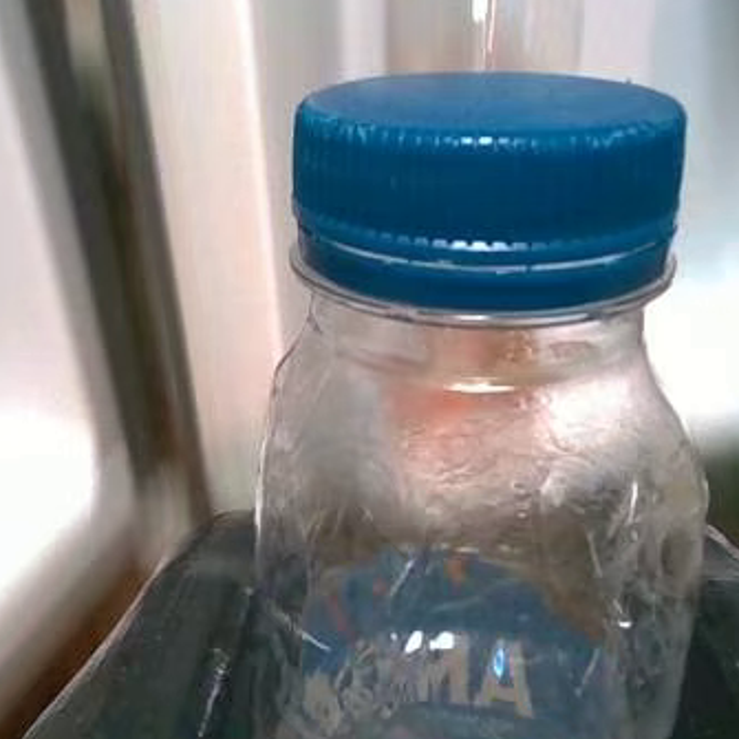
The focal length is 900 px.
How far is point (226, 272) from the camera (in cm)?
28.4
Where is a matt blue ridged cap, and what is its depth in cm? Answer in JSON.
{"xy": [453, 190], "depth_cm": 5.8}
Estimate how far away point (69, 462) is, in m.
0.332
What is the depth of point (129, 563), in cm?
31.7
